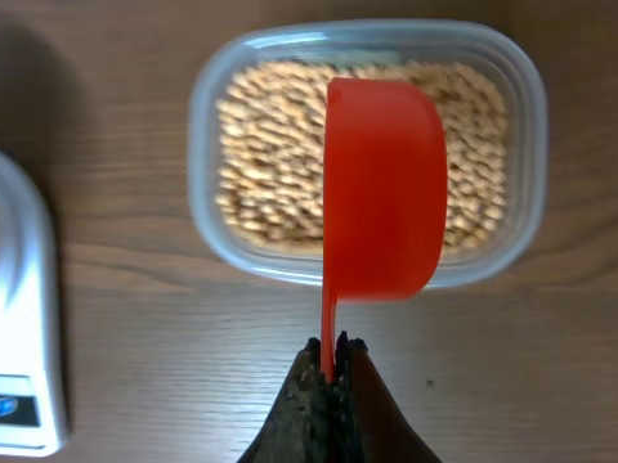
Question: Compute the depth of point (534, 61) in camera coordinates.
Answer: 9.4 inches

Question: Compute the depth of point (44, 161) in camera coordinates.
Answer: 11.7 inches

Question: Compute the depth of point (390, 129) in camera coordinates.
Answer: 3.7 inches

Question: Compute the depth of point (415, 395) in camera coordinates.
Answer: 10.2 inches

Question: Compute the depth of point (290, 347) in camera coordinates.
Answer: 10.7 inches

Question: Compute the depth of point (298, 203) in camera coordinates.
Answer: 8.5 inches

